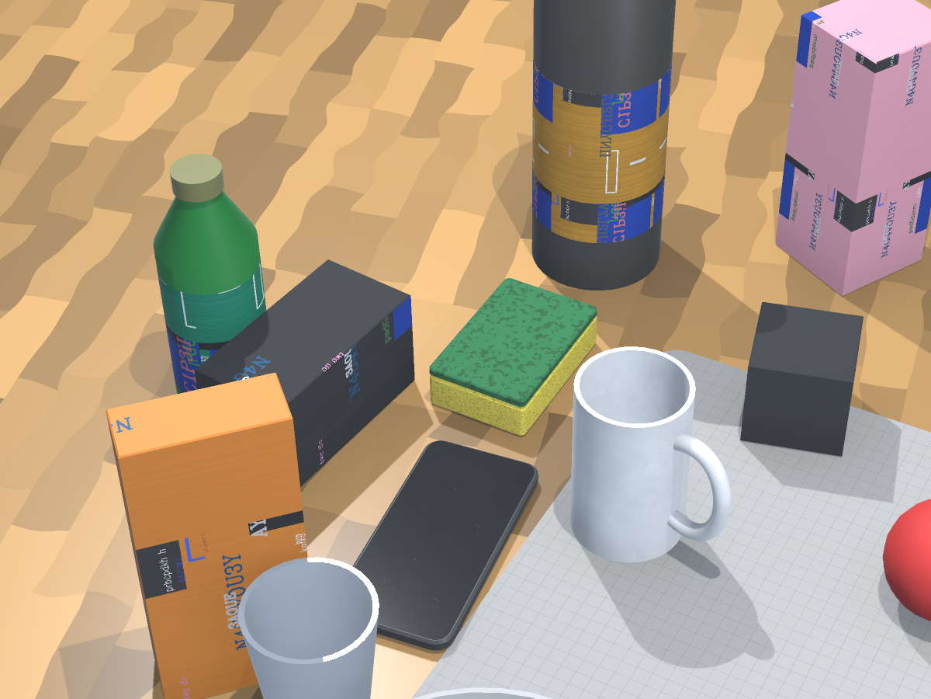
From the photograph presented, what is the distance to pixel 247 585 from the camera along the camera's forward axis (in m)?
0.944

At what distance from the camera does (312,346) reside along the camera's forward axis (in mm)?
1097

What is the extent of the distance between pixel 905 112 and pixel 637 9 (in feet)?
0.617

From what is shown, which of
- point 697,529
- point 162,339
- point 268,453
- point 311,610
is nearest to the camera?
point 268,453

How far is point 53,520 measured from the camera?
109.0cm

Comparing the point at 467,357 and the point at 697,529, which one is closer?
the point at 697,529

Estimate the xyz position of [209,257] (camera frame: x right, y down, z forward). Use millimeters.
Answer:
(-149, -53, 1075)

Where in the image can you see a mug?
(638, 459)

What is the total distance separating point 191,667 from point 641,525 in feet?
0.851

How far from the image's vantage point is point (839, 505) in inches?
42.77

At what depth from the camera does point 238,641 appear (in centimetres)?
96.8

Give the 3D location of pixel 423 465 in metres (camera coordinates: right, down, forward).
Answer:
(-0.025, 0.069, 1.106)

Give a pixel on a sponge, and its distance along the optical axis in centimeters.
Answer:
[513,356], 114.8 centimeters

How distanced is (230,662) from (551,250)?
1.291ft

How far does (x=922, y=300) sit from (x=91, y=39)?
0.698 m

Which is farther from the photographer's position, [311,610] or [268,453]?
[311,610]

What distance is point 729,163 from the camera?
1353 millimetres

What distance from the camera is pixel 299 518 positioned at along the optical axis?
3.035 feet

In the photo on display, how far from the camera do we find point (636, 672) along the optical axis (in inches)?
39.15
